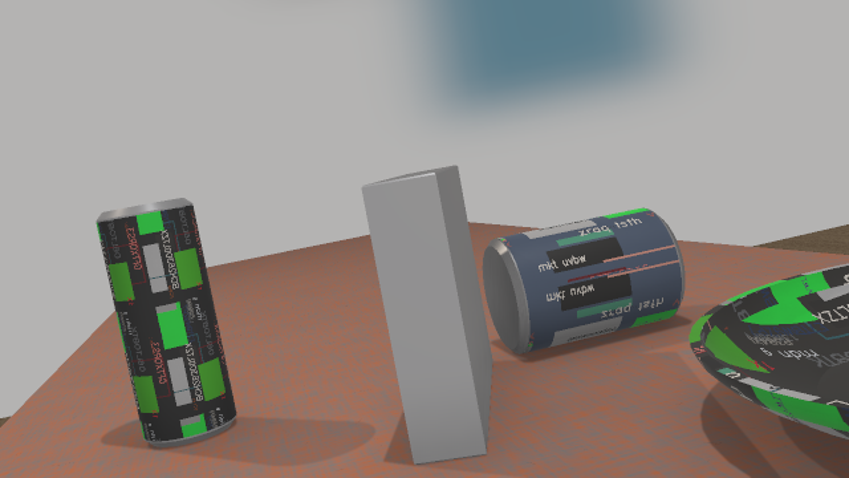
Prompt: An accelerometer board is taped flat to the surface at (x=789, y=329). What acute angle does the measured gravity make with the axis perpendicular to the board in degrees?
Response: Roughly 31 degrees.

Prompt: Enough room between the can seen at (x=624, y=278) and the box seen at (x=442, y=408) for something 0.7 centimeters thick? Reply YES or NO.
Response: YES.

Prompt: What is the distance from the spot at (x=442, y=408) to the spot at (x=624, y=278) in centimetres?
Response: Roughly 18.8 centimeters.

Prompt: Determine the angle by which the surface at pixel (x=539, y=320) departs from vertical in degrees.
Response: Roughly 20 degrees.

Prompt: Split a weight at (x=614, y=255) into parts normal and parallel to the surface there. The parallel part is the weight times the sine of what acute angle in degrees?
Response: Roughly 64 degrees.

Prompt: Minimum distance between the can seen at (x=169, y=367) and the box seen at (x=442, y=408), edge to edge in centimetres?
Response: Roughly 11.7 centimeters.

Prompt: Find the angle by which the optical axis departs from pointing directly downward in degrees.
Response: Roughly 85 degrees.

